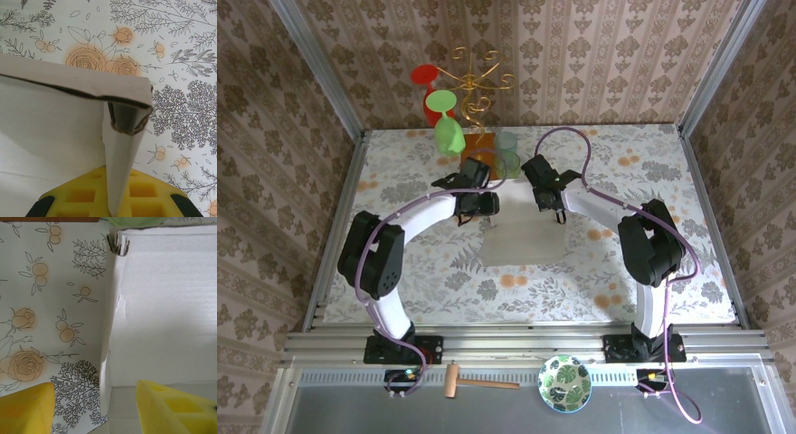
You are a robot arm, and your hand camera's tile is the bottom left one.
the flowered cloth at <14, 307> distance (gripper tips):
9.9cm
